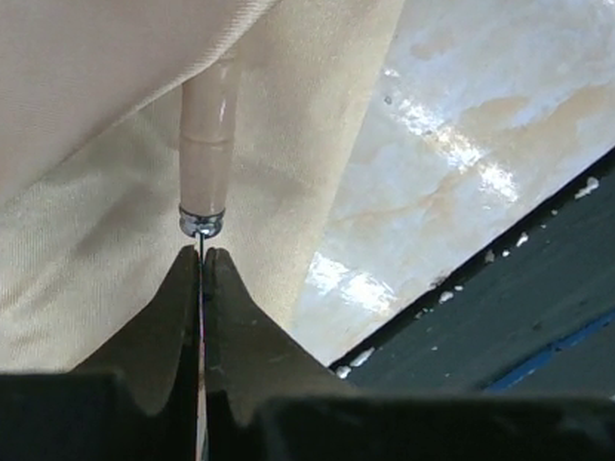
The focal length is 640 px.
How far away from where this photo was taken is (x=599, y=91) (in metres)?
0.178

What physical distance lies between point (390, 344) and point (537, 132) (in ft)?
0.290

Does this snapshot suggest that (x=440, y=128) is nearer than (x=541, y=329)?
Yes

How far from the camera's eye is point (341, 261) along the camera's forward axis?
19.7 cm

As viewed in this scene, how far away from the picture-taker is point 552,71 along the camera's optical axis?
169 millimetres

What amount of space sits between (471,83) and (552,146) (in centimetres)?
3.8

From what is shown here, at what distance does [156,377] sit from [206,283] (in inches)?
1.77

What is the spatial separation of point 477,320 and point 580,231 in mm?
45

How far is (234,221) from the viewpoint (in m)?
0.166

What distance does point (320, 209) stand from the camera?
173 millimetres

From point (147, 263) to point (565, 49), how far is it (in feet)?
0.387

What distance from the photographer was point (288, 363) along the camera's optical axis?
85mm

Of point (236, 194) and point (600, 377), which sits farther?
point (600, 377)

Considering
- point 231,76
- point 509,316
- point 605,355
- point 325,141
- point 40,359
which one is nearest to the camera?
point 231,76

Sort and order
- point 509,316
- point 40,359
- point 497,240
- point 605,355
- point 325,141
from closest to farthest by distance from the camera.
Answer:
point 325,141 → point 40,359 → point 497,240 → point 509,316 → point 605,355

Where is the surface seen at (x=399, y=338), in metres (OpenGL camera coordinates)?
(0.030, -0.037, -0.230)

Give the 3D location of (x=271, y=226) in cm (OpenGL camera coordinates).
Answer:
(-1.0, 0.1, -17.1)

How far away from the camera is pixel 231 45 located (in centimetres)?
11.9

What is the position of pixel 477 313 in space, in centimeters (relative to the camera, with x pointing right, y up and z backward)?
(5.6, -2.8, -23.2)

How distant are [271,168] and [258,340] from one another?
7.3 centimetres

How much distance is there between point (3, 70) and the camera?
0.377 ft

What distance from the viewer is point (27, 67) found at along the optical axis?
0.115m
